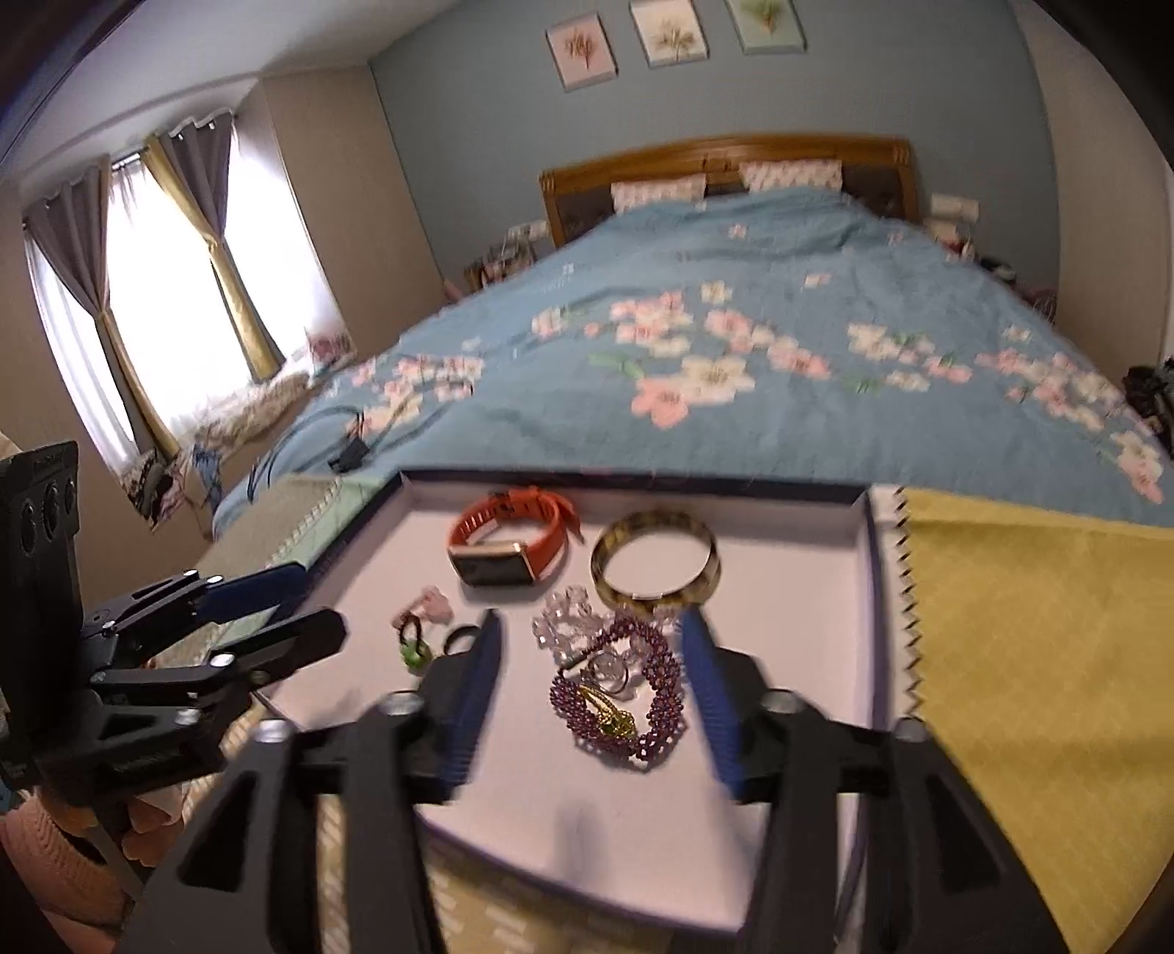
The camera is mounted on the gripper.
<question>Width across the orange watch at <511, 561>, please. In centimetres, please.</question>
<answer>7.1 cm.</answer>
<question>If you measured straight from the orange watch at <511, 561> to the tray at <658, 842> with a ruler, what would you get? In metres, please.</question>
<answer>0.144 m.</answer>
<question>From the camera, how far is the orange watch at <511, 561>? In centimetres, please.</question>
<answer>21.8 cm.</answer>
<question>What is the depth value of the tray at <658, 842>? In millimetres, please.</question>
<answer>121 mm.</answer>
